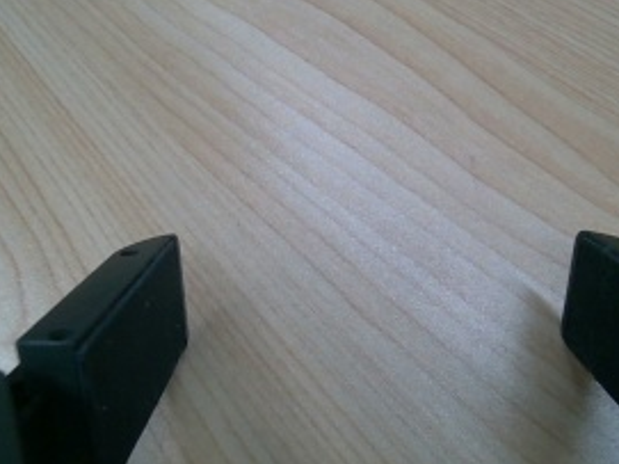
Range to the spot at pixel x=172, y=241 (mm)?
87
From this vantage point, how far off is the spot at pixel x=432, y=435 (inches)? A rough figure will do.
4
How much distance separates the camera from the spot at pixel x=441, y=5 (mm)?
149
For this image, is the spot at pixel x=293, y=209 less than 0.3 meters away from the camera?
yes
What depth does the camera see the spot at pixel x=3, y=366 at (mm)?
101
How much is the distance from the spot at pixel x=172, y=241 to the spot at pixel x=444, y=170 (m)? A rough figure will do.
0.07
